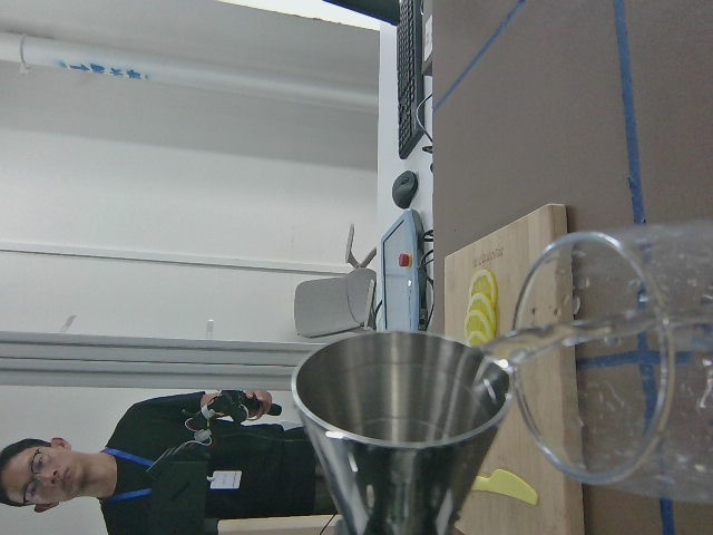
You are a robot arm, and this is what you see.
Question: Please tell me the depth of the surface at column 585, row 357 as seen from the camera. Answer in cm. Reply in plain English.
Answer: From the lens, the surface at column 585, row 357 is about 16.7 cm away.

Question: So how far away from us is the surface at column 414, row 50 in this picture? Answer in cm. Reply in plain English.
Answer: In camera coordinates, the surface at column 414, row 50 has a depth of 118.4 cm.

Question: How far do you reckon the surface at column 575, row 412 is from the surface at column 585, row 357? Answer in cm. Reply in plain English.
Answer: A straight line from the surface at column 575, row 412 to the surface at column 585, row 357 would be 1.8 cm long.

